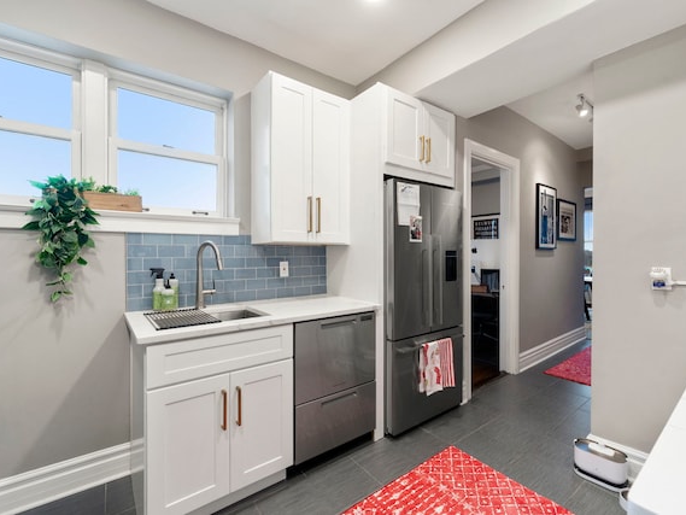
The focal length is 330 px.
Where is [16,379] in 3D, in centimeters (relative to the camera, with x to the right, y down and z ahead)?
(-167, 62, 162)

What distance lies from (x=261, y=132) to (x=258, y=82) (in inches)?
17.4

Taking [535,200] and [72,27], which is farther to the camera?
[535,200]

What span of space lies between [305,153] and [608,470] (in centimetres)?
256

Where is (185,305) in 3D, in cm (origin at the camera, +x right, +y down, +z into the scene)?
(-101, 31, 206)

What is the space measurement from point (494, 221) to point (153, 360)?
445 cm

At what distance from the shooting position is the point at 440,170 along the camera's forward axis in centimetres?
261

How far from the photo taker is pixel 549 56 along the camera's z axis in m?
1.96

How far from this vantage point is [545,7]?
67.1 inches

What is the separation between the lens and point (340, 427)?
2016 mm

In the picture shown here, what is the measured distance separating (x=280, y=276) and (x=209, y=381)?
107 cm

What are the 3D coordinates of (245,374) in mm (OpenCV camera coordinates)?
(-496, 592, 1636)

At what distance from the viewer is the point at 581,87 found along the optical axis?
2994mm

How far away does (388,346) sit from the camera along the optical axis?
7.42ft

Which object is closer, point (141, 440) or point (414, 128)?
point (141, 440)

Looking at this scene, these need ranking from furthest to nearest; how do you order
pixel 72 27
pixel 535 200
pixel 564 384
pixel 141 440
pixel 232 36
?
1. pixel 535 200
2. pixel 564 384
3. pixel 232 36
4. pixel 72 27
5. pixel 141 440

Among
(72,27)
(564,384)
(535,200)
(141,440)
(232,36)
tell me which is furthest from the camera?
(535,200)

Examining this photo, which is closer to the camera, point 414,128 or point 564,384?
point 414,128

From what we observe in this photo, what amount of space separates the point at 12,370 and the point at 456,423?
9.07 ft

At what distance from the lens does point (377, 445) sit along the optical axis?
85.8 inches

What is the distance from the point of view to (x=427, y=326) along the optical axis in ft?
7.96

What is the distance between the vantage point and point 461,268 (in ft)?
8.81

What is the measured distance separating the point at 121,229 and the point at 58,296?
1.51ft
